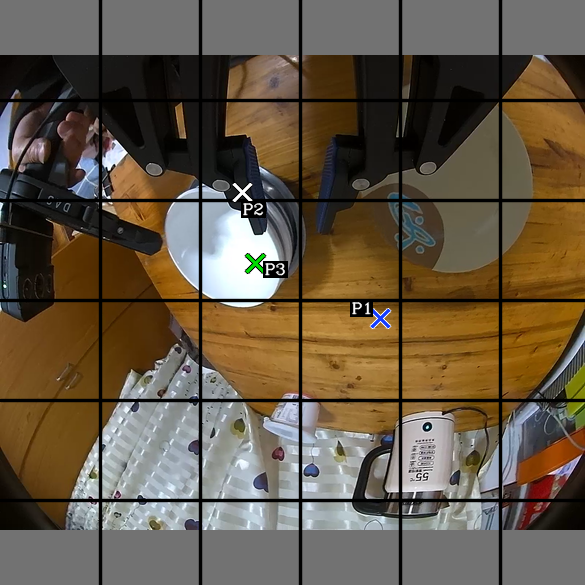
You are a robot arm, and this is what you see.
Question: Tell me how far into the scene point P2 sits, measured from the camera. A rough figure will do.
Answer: 8 centimeters.

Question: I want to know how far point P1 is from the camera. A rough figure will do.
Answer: 25 centimeters.

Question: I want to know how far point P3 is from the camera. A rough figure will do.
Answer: 19 centimeters.

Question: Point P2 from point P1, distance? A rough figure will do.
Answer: 22 centimeters.

